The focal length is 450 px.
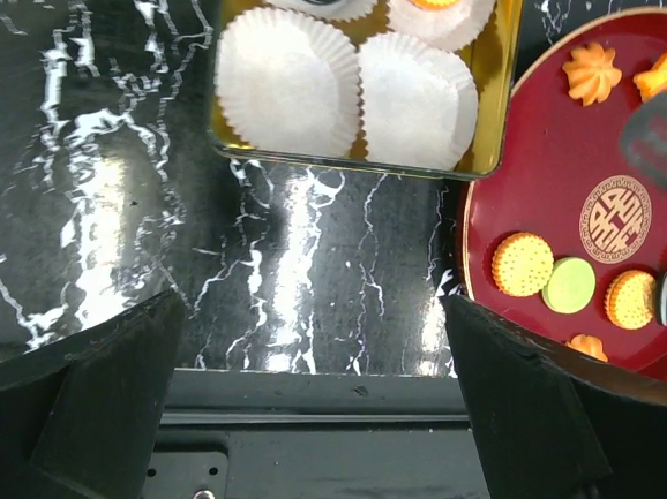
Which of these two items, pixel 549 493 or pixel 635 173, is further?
pixel 635 173

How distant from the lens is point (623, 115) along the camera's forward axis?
1.143ft

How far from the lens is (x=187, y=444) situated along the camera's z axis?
0.994ft

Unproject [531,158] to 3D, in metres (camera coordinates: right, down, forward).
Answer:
(0.146, -0.067, 0.333)

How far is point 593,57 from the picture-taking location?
1.055 feet

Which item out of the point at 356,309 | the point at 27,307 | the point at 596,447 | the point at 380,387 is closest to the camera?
the point at 596,447

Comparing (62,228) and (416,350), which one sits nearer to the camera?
(62,228)

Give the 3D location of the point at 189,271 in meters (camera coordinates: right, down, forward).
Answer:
(-0.092, 0.014, 0.286)

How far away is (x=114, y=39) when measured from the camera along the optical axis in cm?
25.2

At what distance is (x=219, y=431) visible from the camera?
1.019ft

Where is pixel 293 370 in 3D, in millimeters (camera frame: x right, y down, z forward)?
(-28, 85, 316)

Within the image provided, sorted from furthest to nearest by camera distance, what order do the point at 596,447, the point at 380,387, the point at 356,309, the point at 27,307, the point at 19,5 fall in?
the point at 380,387 > the point at 356,309 > the point at 27,307 > the point at 19,5 > the point at 596,447

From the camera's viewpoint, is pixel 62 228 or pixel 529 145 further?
pixel 529 145

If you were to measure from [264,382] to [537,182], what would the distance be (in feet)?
0.822

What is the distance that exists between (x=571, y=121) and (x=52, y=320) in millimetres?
383

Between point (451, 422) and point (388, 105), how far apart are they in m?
0.253

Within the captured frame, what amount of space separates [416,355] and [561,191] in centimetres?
16.7

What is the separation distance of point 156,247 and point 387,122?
16.8 centimetres

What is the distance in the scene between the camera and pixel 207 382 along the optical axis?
313 millimetres

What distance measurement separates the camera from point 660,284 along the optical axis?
1.188 feet

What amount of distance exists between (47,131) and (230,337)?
165mm

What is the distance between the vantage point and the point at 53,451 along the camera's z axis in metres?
0.075

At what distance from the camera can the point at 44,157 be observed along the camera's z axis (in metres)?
0.253
